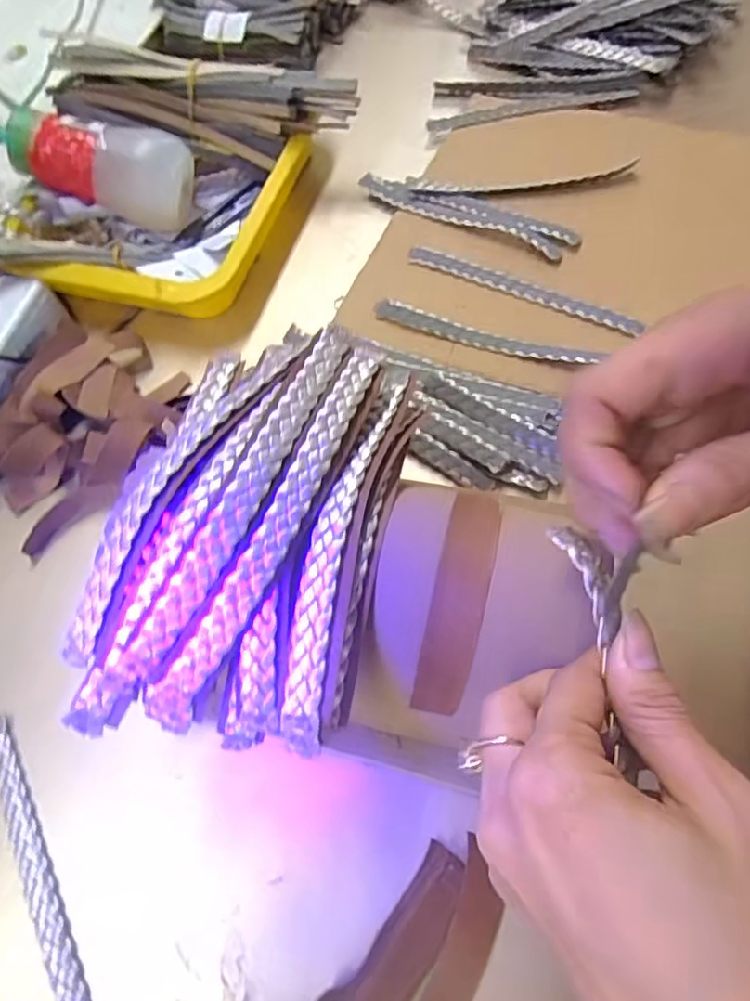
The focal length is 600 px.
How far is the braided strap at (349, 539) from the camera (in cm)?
23.7
